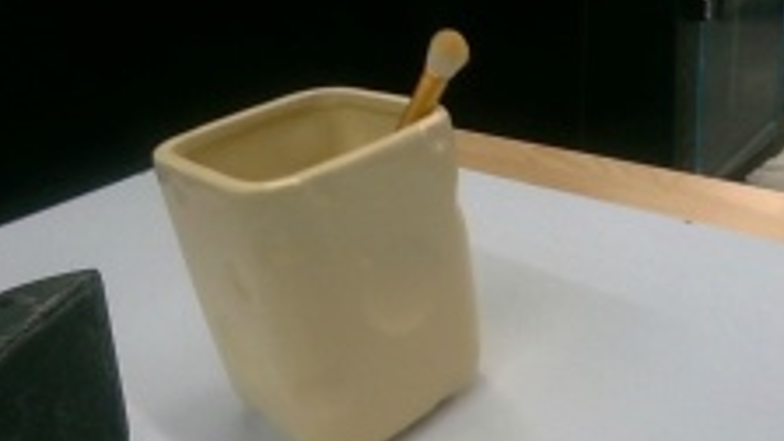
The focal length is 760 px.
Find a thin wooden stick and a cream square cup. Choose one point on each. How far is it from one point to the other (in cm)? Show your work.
Thin wooden stick: at (435, 71), depth: about 25.4 cm
Cream square cup: at (330, 267), depth: about 23.4 cm
Gap in the image plane: about 7.4 cm
Depth gap = 25.4 - 23.4 = 2.0 cm
Straight-line distance = sqrt(gap in the image plane^2 + depth gap^2) = sqrt(7.4^2 + 2.0^2) = 7.7 cm
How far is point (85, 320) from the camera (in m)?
0.084
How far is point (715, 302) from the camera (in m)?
0.338
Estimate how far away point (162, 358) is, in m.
0.362
